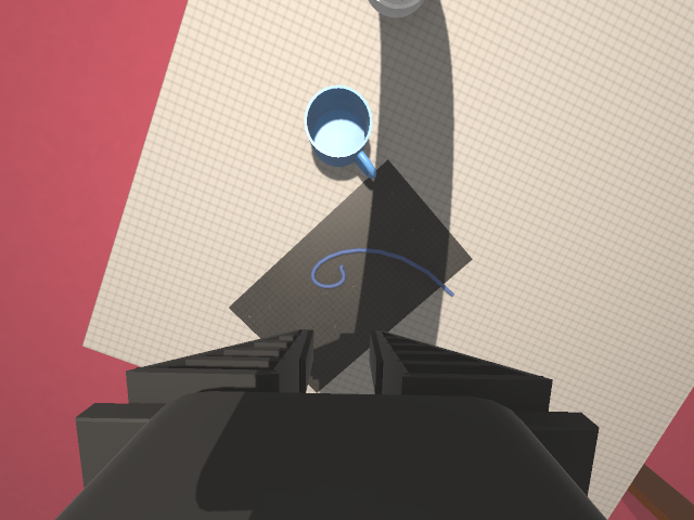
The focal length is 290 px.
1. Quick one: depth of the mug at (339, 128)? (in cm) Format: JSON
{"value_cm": 41.6}
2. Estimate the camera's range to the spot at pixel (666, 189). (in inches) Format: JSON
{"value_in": 17.6}
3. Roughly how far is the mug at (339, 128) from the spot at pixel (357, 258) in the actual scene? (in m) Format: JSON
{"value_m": 0.189}
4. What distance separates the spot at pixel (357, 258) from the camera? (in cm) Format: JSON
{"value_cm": 45.0}
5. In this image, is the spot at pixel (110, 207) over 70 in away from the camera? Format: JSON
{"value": false}
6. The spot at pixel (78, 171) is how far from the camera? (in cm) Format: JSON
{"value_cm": 130.2}
